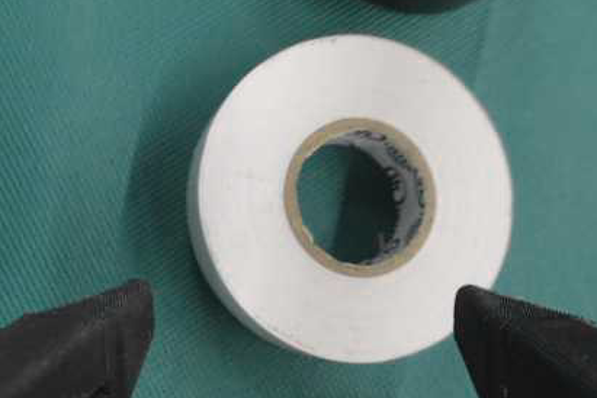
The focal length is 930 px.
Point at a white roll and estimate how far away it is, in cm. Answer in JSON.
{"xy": [368, 93], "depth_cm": 21.6}
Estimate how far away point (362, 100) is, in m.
0.215
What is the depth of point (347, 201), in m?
0.232
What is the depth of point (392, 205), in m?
0.235
